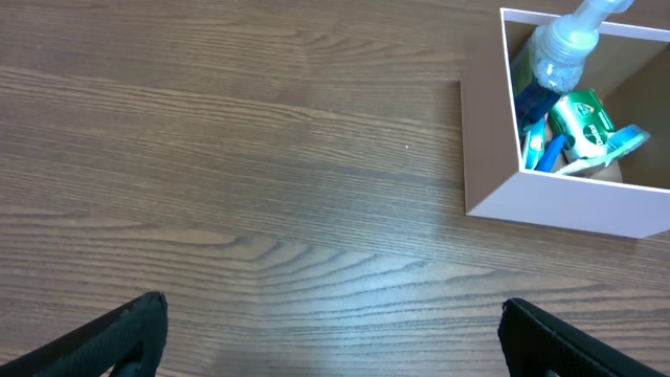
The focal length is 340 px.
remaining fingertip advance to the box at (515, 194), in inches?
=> The box at (515, 194) is 7.4 in ahead.
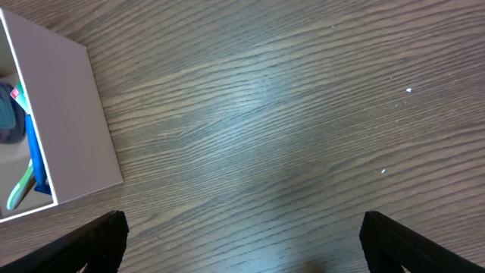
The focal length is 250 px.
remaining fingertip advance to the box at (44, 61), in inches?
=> The box at (44, 61) is 7.1 in ahead.
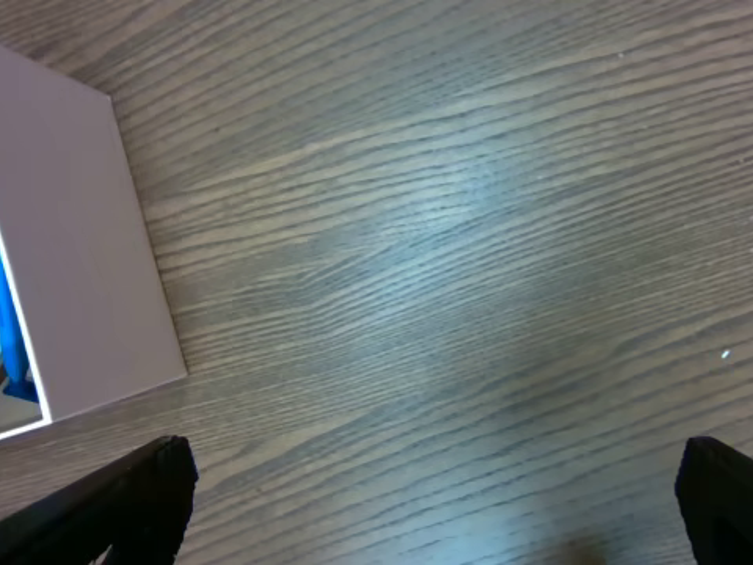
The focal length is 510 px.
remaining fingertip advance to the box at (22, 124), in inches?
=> The box at (22, 124) is 7.2 in ahead.
